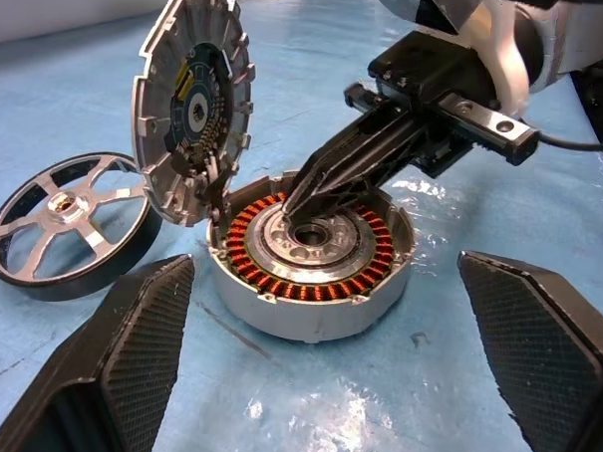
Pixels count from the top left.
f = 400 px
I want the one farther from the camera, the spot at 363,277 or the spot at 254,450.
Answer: spot at 363,277
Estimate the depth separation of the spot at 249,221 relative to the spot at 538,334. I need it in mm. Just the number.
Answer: 118
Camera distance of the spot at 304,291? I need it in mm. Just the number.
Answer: 154
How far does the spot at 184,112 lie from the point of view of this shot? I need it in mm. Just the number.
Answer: 143
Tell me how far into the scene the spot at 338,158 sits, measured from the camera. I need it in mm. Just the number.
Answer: 175
